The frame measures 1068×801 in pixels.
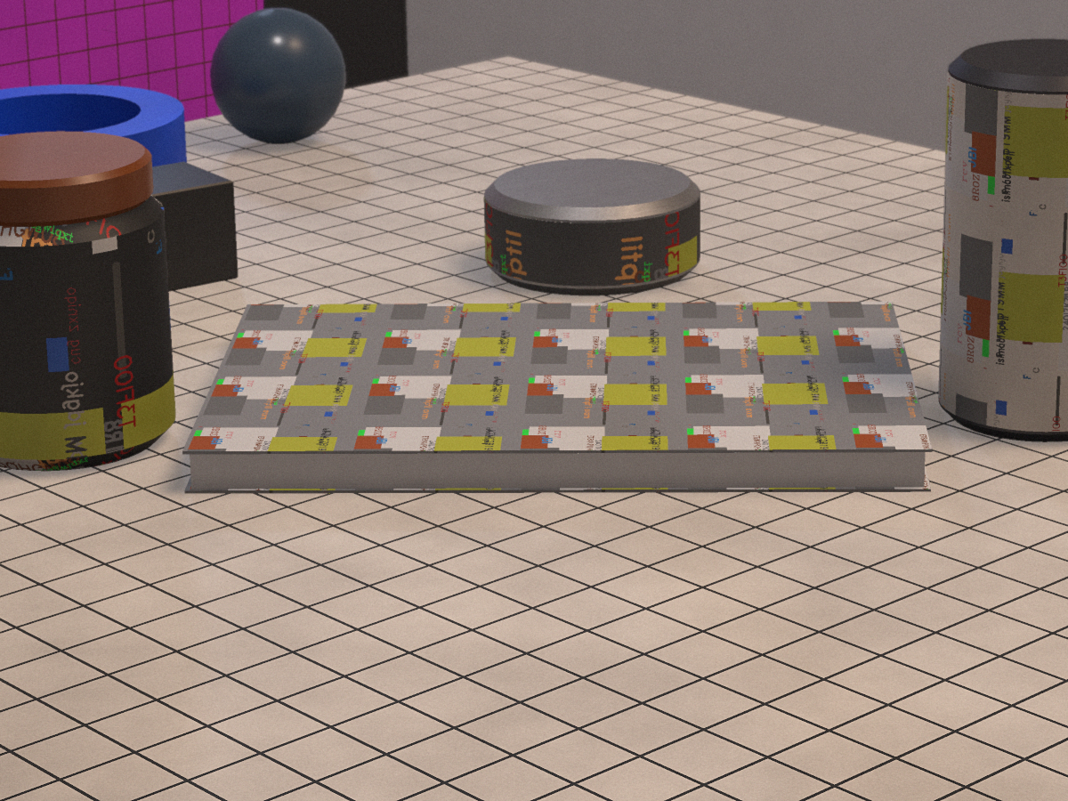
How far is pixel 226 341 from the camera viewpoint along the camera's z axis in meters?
1.092

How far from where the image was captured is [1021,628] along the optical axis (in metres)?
0.826

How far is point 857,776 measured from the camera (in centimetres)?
73.9

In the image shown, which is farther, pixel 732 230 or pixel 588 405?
pixel 732 230

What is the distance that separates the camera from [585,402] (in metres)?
0.974

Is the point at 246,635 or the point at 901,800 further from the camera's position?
the point at 246,635

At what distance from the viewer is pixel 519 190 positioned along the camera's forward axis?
115.4cm

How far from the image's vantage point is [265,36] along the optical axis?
1347 millimetres

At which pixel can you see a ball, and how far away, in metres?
[278,76], 1.343 metres

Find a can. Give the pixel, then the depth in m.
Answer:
[592,226], 1.126 m

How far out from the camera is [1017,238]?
949mm

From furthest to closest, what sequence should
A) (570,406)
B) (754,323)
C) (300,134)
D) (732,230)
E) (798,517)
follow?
(300,134) → (732,230) → (754,323) → (570,406) → (798,517)

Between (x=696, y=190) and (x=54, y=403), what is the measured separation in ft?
1.033

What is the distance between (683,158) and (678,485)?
431 millimetres

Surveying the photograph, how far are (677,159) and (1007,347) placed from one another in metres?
0.400

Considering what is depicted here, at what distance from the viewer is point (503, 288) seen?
115.0cm

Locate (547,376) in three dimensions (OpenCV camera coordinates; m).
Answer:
(0.005, -0.008, 1.000)

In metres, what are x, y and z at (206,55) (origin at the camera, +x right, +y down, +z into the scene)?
(-0.189, -0.199, 1.709)

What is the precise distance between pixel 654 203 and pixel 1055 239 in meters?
0.225
